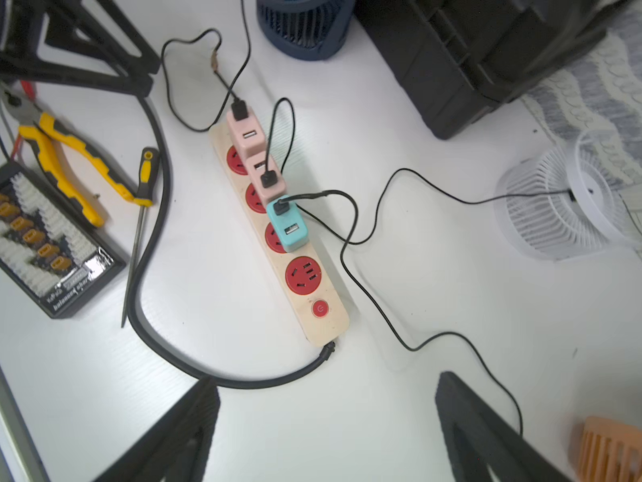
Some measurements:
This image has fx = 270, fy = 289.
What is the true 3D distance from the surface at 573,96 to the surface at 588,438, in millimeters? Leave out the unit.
434
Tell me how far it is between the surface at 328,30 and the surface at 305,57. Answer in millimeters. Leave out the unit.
44
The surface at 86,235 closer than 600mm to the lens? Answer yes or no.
yes
